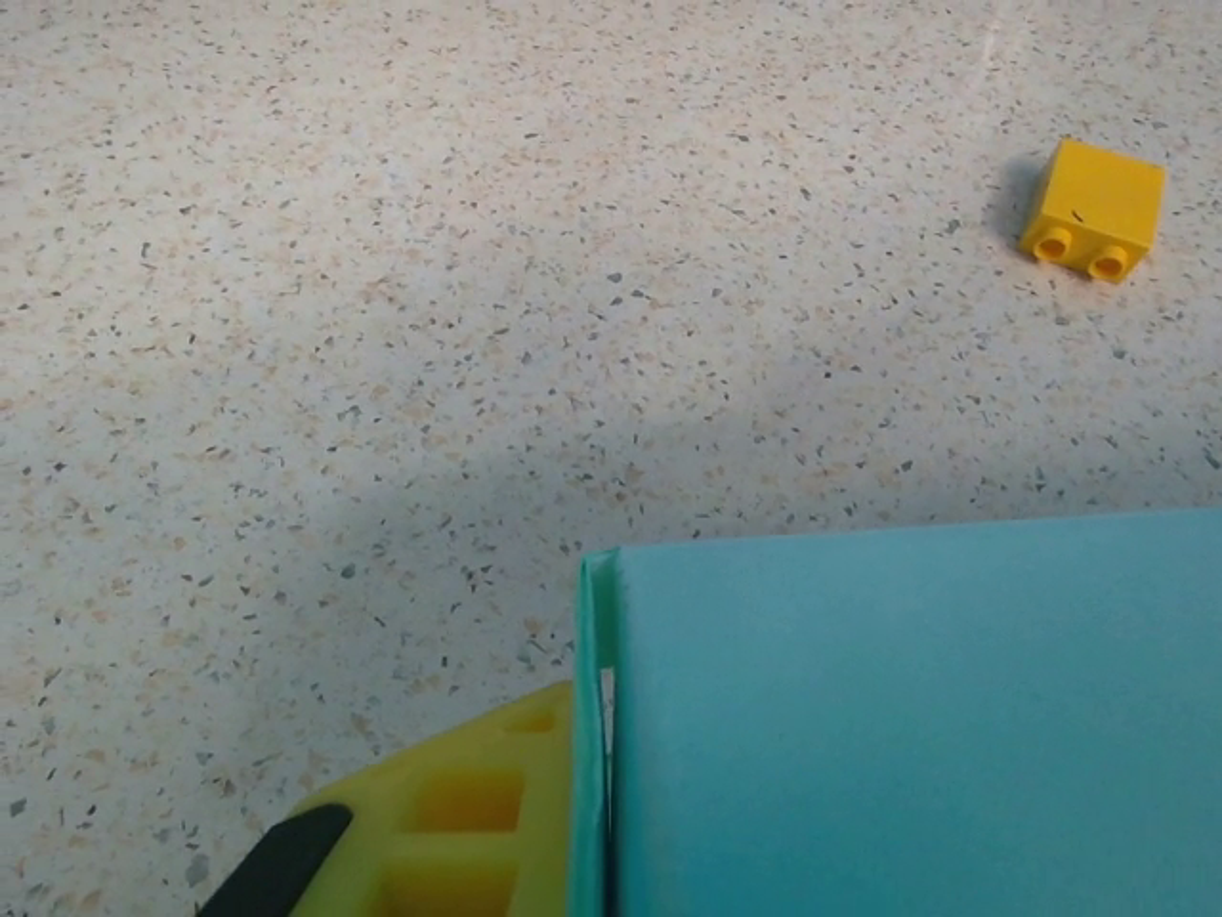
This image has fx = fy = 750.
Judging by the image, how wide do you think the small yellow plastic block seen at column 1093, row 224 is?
3.4 centimeters
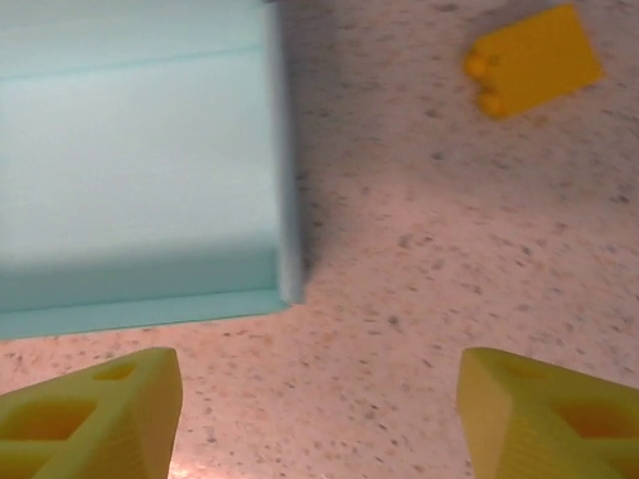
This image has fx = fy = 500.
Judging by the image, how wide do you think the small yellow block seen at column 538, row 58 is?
4.2 centimeters
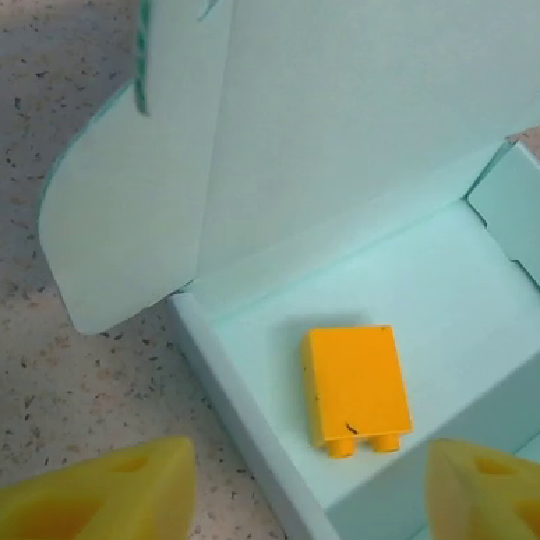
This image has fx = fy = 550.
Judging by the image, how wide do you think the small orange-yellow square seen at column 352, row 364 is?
3.3 centimeters
